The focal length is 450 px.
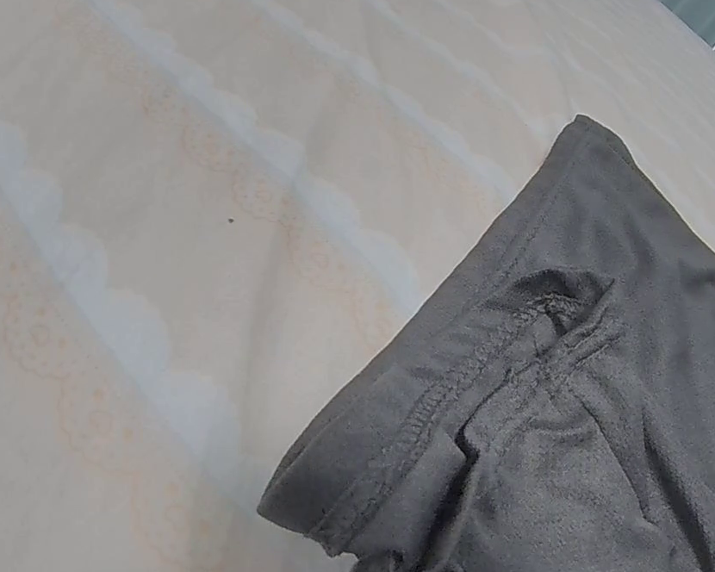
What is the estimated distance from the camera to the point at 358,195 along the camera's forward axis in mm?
160

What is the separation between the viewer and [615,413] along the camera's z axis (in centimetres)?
13.5

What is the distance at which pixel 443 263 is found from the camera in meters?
0.15

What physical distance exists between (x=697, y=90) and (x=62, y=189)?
2.186 feet

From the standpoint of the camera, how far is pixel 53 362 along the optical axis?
99mm

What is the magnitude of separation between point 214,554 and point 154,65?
0.586ft

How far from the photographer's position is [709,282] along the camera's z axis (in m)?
0.20

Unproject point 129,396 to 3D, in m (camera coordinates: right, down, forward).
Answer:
(-0.056, 0.026, 0.101)

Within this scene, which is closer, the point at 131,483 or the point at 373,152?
the point at 131,483

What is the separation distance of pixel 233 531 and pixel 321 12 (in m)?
0.26

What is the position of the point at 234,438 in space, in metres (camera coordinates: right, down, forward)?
(-0.030, 0.036, 0.103)

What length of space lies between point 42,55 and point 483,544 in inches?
9.27

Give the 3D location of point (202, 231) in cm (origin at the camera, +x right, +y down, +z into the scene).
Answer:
(-4.7, -1.7, 13.3)

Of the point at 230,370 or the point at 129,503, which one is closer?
the point at 129,503

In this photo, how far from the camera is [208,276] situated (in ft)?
0.41

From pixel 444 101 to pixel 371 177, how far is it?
0.08 meters

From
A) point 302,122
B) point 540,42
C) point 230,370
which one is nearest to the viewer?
point 230,370

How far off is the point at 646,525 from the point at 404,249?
124 millimetres

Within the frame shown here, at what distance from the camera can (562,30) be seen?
363mm

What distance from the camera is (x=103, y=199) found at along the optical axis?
0.13 metres

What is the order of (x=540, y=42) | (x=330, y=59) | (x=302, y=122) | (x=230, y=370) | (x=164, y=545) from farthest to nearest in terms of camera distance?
(x=540, y=42) → (x=330, y=59) → (x=302, y=122) → (x=230, y=370) → (x=164, y=545)

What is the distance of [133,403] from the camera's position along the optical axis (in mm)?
101

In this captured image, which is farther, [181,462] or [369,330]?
[369,330]
